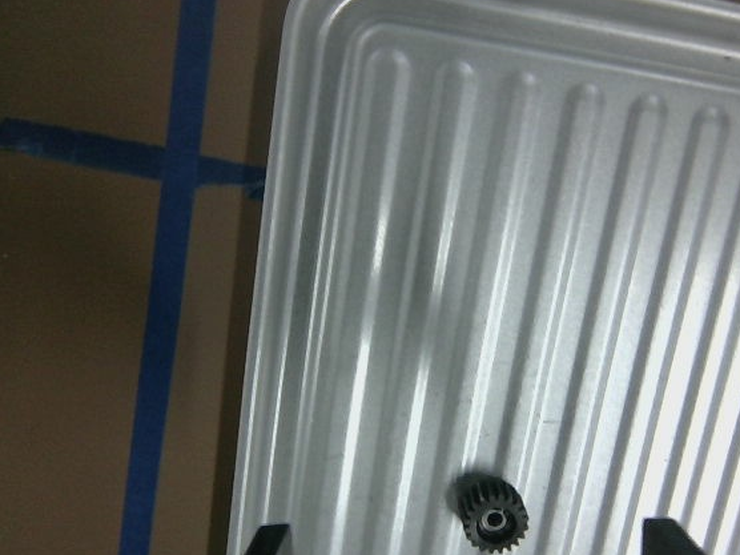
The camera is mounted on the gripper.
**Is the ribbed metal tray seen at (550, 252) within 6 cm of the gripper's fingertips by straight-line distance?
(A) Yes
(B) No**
(B)

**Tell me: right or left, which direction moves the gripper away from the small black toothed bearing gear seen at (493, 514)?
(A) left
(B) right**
(A)

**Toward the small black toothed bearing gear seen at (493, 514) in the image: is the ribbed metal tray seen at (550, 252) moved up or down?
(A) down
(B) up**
(A)

